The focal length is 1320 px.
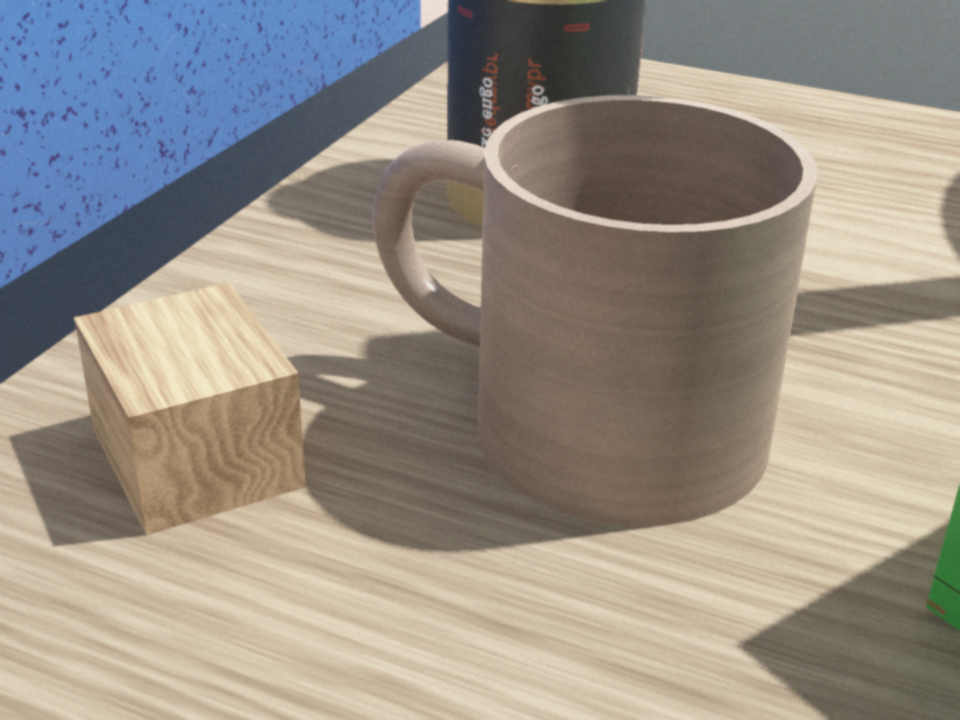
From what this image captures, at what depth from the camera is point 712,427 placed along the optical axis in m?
0.29

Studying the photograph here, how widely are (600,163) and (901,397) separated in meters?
0.10

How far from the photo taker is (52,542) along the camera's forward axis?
0.971 ft

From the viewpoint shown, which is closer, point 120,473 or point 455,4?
point 120,473

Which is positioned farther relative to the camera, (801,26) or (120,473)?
(801,26)

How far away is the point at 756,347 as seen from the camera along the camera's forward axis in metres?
0.29

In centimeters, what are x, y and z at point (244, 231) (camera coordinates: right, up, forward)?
(-7.6, 4.1, 42.5)

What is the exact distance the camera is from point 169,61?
0.77 m

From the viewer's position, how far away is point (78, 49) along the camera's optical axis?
27.36 inches

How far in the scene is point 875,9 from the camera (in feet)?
2.08

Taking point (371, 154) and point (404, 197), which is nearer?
point (404, 197)

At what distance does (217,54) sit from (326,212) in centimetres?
41.0

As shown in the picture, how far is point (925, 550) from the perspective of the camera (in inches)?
11.78

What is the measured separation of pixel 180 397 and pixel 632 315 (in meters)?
0.10

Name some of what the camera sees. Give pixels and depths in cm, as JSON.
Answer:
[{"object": "mug", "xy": [620, 312], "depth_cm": 27.5}]

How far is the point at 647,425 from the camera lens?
0.948ft

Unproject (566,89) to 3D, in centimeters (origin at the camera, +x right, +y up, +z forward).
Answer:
(2.6, 8.2, 39.9)

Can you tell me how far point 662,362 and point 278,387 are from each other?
0.09 meters
